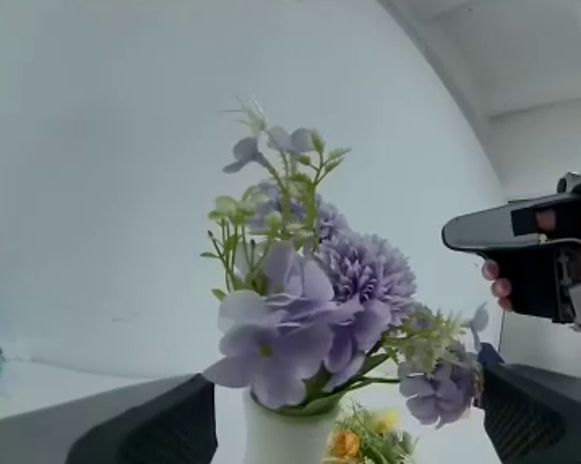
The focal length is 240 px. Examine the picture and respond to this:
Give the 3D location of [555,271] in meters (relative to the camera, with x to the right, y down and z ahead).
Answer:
(0.201, 0.029, 0.118)

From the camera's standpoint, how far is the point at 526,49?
1.30m

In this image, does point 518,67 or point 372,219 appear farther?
point 518,67

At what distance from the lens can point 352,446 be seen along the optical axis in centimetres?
25.2

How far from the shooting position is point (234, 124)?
0.63 m

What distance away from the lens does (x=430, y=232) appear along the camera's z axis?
1099mm

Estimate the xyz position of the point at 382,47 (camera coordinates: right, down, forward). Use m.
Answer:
(0.398, -0.916, 0.992)

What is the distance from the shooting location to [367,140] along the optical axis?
2.906 ft

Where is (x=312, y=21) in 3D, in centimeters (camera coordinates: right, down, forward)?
(4.1, -79.1, 77.6)

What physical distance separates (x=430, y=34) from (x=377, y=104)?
1519 millimetres

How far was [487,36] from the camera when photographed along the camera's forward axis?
55.91 inches

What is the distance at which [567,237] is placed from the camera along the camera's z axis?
0.10 metres

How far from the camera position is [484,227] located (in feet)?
0.47

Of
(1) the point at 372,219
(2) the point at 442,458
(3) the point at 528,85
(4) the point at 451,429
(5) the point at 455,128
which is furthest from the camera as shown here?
(3) the point at 528,85

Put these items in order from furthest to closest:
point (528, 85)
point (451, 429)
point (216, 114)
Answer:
point (528, 85) → point (216, 114) → point (451, 429)

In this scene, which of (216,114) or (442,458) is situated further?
(216,114)

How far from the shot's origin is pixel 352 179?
0.83 metres

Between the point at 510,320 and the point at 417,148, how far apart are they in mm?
2144

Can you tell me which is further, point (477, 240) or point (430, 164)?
point (430, 164)

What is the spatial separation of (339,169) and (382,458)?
30.24 inches

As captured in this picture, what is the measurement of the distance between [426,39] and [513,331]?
289.7cm

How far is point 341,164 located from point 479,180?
1581 millimetres
